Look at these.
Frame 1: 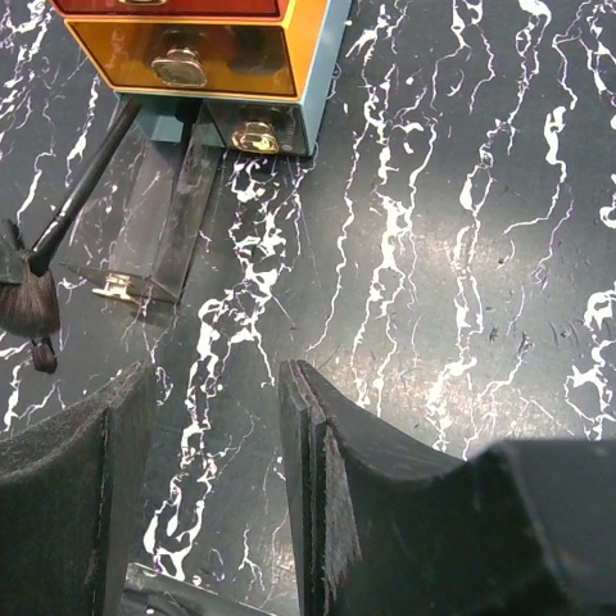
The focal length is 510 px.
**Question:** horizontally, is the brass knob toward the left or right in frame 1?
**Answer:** left

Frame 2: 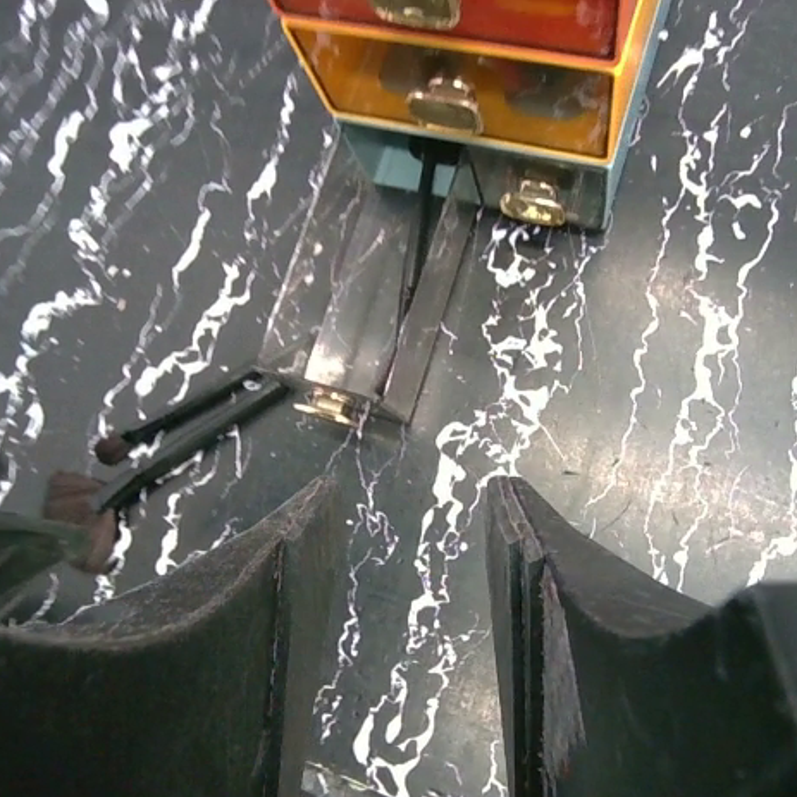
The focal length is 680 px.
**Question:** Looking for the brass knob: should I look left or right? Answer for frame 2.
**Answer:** right

